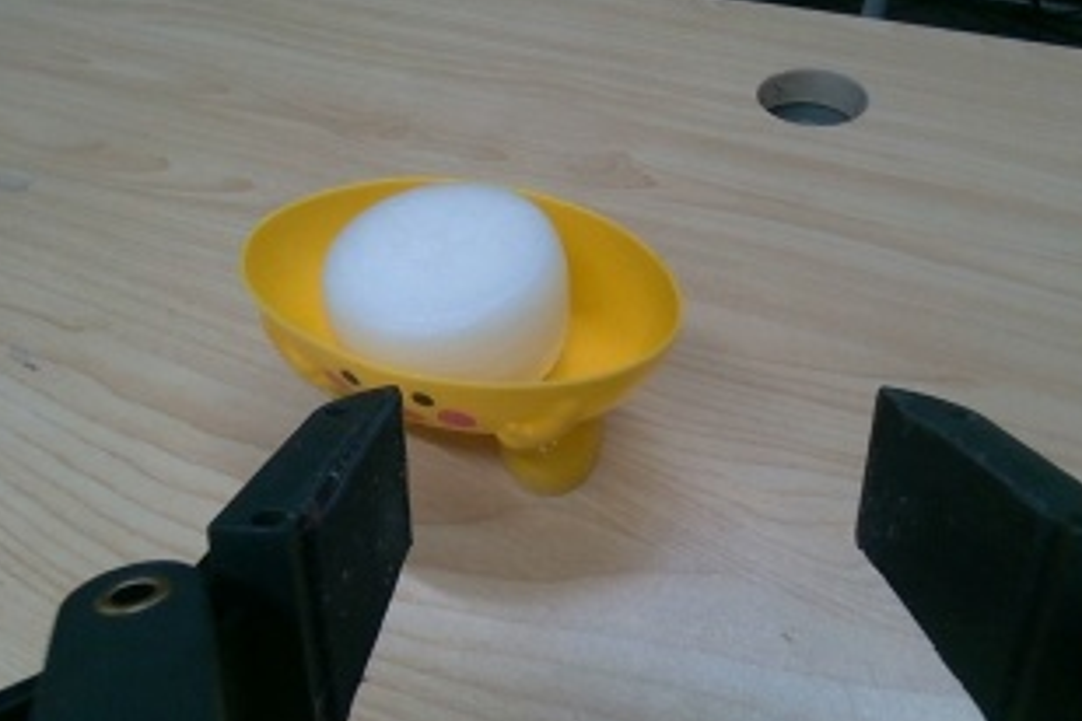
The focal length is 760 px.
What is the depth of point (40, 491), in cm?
23.6
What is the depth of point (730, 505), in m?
0.218
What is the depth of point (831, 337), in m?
0.257
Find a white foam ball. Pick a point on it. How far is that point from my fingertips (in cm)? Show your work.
Where the fingertips would meet: at (633, 457), depth ≈ 11.2 cm
White foam ball: at (446, 285), depth ≈ 18.9 cm
Ahead = object depth - fingertip depth = 18.9 - 11.2 = 7.7 cm
Right of the fingertips ≈ -4.0 cm
Down from the fingertips ≈ -3.8 cm
Straight-line distance = √(ahead² + right² + down²) = √(7.7² + (-4.0)² + (-3.8)²) = 9.5 cm
